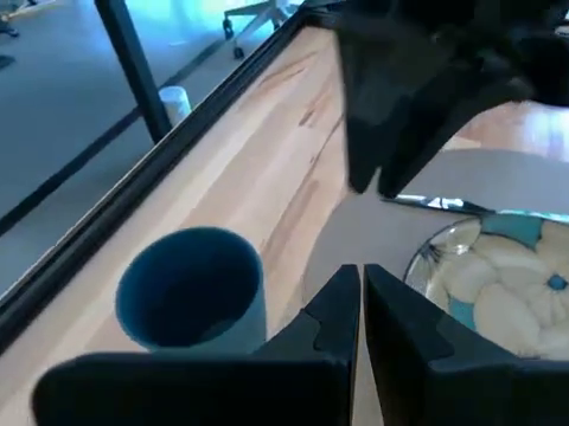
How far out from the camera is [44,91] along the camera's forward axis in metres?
2.31

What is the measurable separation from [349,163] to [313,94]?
1.155ft

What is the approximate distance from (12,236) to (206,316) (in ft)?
5.36

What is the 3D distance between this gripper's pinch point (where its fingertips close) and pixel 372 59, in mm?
101

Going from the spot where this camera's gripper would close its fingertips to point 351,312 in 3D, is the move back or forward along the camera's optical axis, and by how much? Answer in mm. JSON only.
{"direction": "back", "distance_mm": 36}

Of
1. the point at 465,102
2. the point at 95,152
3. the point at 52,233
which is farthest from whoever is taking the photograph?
the point at 95,152

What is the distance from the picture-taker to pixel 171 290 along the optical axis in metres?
0.26

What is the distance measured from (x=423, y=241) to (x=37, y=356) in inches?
12.98

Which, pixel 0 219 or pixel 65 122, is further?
pixel 65 122

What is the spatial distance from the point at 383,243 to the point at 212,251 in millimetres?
167

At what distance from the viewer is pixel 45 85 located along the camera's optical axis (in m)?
2.35

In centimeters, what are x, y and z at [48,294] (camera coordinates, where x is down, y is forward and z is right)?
(6.8, 34.2, -19.7)

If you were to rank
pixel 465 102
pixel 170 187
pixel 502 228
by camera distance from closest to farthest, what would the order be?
pixel 465 102 → pixel 502 228 → pixel 170 187

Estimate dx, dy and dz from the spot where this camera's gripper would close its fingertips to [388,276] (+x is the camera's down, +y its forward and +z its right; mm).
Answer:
(-5, -15, 4)

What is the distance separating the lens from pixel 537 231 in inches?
12.41

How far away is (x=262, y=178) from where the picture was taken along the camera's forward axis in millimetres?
418

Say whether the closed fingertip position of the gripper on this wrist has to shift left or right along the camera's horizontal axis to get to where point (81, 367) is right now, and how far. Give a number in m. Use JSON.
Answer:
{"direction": "left", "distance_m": 0.040}

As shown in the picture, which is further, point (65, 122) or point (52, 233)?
point (65, 122)

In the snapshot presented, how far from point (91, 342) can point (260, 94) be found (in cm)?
35.7

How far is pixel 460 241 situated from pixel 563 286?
8.9 centimetres

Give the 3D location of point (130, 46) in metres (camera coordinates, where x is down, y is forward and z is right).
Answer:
(-0.580, 1.401, -0.529)

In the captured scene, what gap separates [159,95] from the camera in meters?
1.51

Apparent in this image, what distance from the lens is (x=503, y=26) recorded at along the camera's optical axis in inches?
6.29

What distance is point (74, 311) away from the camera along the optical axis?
33.5 centimetres

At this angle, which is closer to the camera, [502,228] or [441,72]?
[441,72]

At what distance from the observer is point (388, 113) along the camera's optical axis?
0.17 metres

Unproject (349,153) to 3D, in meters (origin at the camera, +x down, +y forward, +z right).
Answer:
(-0.030, 0.191, 0.033)
